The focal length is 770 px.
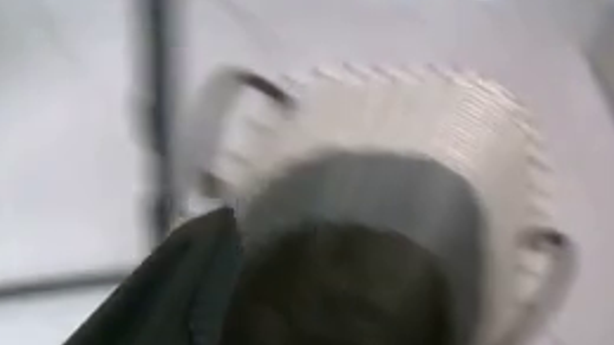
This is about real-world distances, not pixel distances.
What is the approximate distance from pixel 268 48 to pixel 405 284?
49.5cm

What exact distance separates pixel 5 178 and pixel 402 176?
0.570m

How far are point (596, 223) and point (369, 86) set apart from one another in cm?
66.5

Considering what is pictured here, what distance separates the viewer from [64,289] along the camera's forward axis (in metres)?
1.110

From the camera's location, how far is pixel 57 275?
1120 mm

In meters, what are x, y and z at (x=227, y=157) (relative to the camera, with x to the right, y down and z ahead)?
(-0.068, -0.013, 0.733)

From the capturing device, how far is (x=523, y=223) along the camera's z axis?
2.683 ft

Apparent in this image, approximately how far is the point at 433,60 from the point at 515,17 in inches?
9.13

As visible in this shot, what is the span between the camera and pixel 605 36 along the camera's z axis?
146.2 cm

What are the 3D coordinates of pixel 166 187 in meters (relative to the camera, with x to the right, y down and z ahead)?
(-0.130, 0.017, 0.781)

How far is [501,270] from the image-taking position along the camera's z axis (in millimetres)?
837

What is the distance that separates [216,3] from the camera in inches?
54.66

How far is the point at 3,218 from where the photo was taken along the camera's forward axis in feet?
3.779

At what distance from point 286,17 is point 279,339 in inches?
23.06

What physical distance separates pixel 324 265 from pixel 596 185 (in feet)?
1.860

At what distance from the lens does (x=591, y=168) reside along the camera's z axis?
4.489ft

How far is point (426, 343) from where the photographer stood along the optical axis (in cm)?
106.4

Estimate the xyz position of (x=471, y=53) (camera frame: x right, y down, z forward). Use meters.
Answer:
(0.312, -0.226, 1.445)

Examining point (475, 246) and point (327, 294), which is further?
point (327, 294)

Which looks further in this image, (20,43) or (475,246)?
(20,43)
